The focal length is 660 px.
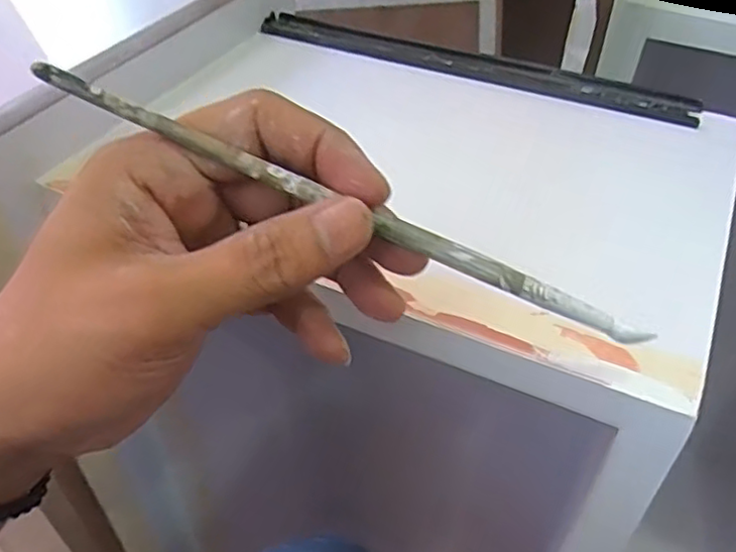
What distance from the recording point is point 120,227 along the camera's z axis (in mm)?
189

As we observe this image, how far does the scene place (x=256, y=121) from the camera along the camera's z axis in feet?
0.657

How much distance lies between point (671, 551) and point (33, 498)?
95.9 centimetres

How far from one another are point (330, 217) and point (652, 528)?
3.203 ft

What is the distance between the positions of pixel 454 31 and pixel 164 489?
0.588m

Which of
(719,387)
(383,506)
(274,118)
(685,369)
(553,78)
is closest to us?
(274,118)

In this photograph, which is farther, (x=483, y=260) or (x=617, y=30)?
(x=617, y=30)

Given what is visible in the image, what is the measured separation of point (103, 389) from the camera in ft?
0.609

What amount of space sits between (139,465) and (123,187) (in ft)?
1.138

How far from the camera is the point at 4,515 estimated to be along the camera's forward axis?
0.760 ft

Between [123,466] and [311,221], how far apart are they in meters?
0.355

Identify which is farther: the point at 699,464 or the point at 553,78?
the point at 699,464

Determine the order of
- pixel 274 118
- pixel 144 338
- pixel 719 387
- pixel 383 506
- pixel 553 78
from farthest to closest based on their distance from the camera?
pixel 719 387, pixel 383 506, pixel 553 78, pixel 274 118, pixel 144 338

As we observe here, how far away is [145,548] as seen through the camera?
0.531 meters

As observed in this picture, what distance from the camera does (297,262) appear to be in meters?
0.189

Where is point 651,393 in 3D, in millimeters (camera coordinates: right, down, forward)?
(100, 41, 234)

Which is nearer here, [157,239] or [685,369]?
[157,239]

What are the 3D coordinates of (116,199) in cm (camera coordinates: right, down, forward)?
(-7.2, -2.2, 18.9)

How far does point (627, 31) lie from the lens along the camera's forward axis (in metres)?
0.452

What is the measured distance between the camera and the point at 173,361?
188mm

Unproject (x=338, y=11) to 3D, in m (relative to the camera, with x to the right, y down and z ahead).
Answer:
(-0.035, -0.311, 0.781)

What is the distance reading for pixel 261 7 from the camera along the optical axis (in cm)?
45.4
